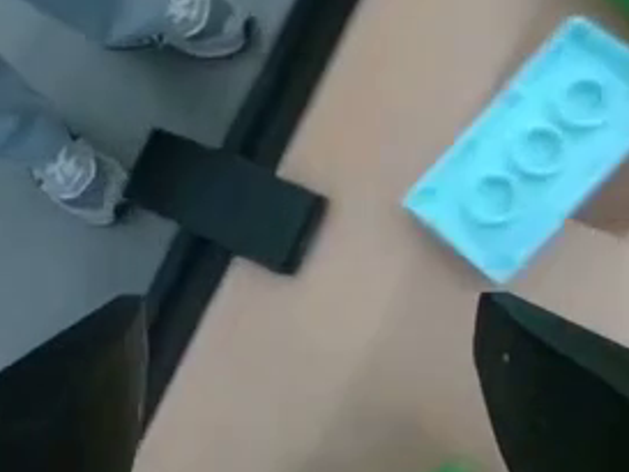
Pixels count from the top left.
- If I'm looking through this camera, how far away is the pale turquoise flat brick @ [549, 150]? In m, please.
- ~0.186 m.
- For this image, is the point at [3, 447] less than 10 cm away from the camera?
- Yes.
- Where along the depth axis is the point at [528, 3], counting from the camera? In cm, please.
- ~20.5 cm.
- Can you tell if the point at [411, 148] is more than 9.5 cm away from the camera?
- Yes.
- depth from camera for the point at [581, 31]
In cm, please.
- ~18.6 cm.
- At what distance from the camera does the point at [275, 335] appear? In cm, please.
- ~20.5 cm.
